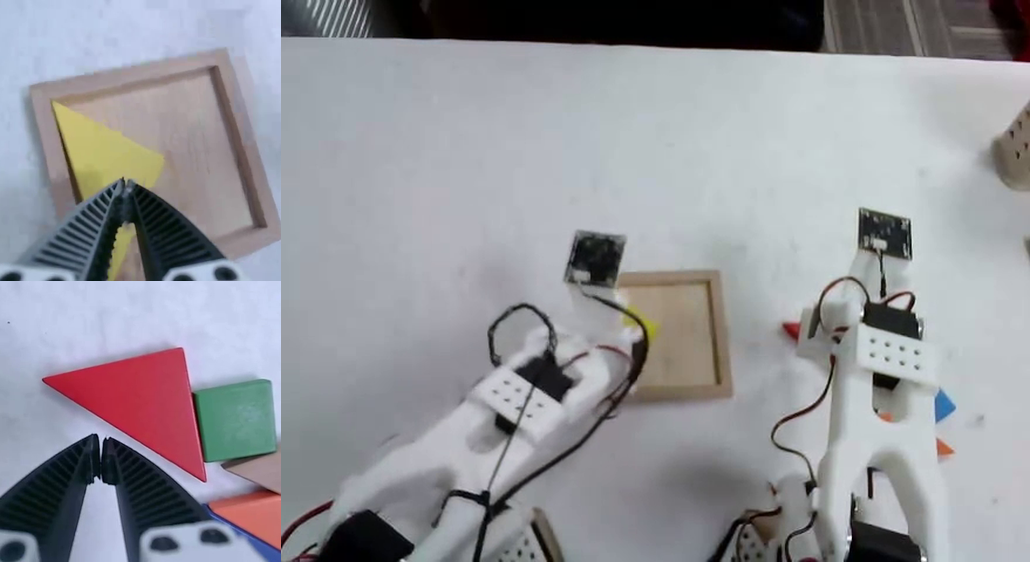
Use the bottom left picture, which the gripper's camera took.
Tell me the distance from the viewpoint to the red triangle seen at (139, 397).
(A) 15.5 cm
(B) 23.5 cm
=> A
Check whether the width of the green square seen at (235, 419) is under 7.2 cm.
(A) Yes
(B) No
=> A
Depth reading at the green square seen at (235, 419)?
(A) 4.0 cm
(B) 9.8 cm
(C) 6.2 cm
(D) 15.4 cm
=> D
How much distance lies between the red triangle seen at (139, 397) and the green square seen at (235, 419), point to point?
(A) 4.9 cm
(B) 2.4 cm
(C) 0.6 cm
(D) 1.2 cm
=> A
